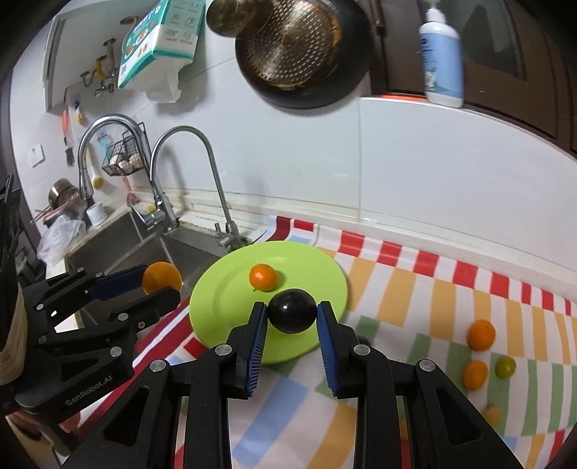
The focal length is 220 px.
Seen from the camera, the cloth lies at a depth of 26.0 cm.
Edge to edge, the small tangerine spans 4.1 cm.
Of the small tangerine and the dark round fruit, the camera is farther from the small tangerine.
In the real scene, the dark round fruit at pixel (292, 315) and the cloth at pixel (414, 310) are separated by 22.4 cm, point to point.
